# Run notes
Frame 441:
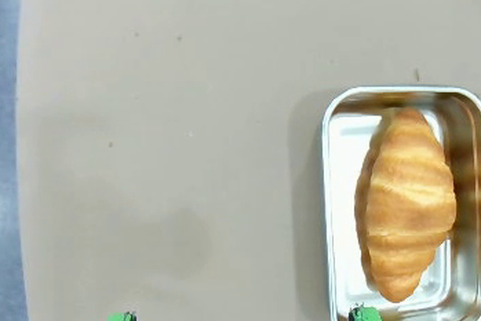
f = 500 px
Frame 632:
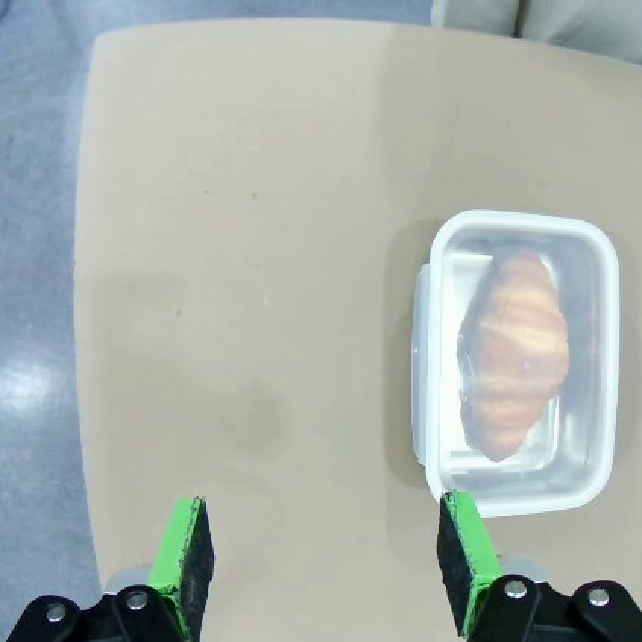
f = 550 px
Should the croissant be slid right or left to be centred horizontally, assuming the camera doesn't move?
left
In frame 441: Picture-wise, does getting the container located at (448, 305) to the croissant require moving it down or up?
up
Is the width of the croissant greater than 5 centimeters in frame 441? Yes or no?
yes
